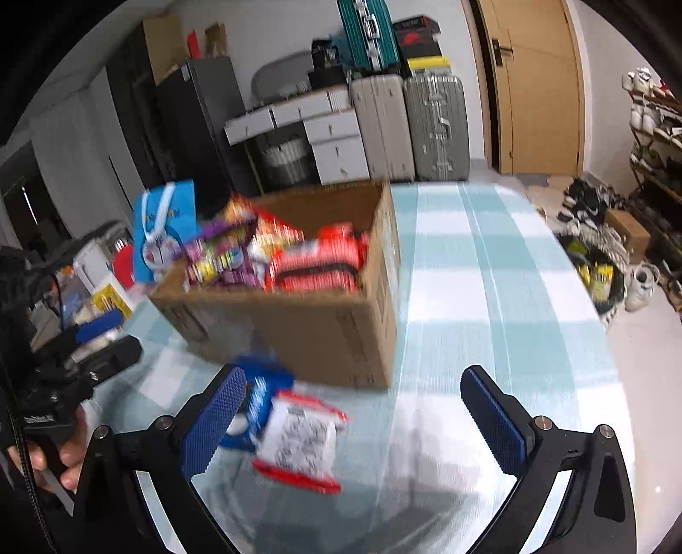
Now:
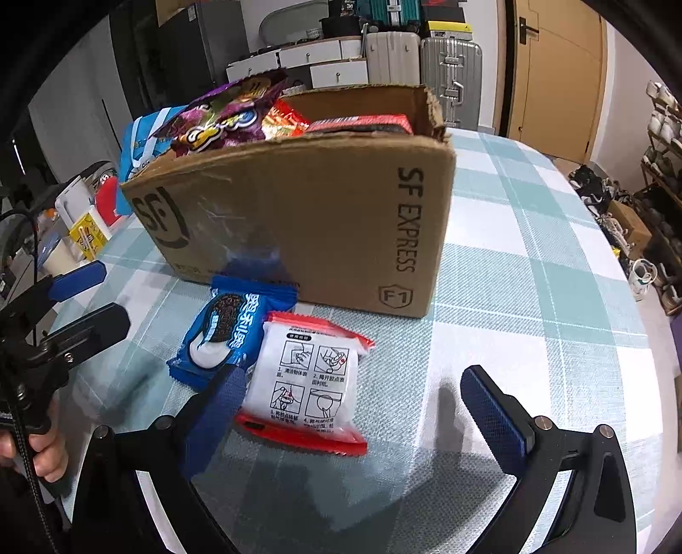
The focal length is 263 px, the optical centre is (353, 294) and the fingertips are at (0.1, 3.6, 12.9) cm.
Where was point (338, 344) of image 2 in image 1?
[322, 419]
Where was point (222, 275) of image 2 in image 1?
[235, 361]
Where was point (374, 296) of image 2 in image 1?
[347, 379]
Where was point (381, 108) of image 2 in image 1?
[350, 206]
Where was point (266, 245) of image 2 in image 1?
[265, 348]
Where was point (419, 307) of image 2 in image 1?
[382, 384]
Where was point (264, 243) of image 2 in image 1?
[263, 347]
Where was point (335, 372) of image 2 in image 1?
[319, 438]
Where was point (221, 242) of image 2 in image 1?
[232, 343]
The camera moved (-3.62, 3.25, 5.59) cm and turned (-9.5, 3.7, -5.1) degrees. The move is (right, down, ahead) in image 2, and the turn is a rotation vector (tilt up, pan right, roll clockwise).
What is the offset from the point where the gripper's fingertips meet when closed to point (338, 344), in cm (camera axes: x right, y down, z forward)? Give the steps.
In image 1: (322, 419)
Lens distortion: too large to triangulate
Depth ≈ 13.9 cm
Right of the camera = (x - centre x) · depth / focal length = (338 - 353) · 13.9 / 263 = -0.8 cm
Down from the camera = (y - centre y) · depth / focal length = (344 - 294) · 13.9 / 263 = 2.6 cm
From the fingertips = (right, down, depth) - fingertips = (-0.8, 2.6, 13.9) - (0.1, 3.6, 12.9) = (-0.9, -1.0, 1.0) cm
Between the fingers? maybe
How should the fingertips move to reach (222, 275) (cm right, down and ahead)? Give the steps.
In image 1: (235, 361)
Lens distortion: too large to triangulate
Depth ≈ 18.7 cm
Right of the camera ≈ -10.3 cm
Down from the camera ≈ -1.5 cm
From the fingertips = (right, down, depth) - fingertips = (-10.3, -1.5, 18.7) - (0.1, 3.6, 12.9) = (-10.4, -5.1, 5.8) cm
Between the fingers? no
